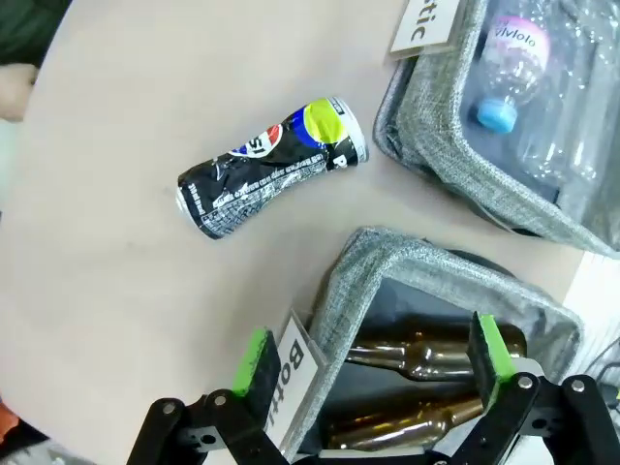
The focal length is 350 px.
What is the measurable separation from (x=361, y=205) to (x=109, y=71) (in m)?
0.252

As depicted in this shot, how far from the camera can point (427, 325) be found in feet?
0.919

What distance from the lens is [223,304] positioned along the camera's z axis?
29.6 centimetres

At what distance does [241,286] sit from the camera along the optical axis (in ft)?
0.962

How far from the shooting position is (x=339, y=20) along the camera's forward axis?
0.833 feet

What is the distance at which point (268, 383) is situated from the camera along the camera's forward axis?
0.122 metres

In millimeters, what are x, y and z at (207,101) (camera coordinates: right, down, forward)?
(-83, -111, 261)

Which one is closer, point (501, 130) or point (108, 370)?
point (501, 130)

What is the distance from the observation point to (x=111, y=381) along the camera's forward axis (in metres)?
0.306

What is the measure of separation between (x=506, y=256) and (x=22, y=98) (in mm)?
504

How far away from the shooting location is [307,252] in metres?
0.291

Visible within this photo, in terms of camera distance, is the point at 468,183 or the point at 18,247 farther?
the point at 18,247

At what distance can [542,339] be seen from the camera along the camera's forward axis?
287 millimetres

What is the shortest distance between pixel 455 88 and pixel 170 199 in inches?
8.96

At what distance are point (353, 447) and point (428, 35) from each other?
34.1 cm

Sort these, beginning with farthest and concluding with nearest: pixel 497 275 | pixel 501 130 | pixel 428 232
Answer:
pixel 428 232 > pixel 501 130 > pixel 497 275

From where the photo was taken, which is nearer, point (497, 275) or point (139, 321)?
point (497, 275)

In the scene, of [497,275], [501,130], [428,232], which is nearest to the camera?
[497,275]

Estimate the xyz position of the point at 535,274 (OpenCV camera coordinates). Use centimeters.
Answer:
(23.1, 3.8, 30.9)

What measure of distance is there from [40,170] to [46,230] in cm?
5.7

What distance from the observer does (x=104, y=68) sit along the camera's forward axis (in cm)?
24.7

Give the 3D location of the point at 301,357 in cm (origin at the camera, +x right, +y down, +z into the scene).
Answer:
(-0.6, 9.0, 25.4)

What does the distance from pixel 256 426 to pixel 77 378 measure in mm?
341
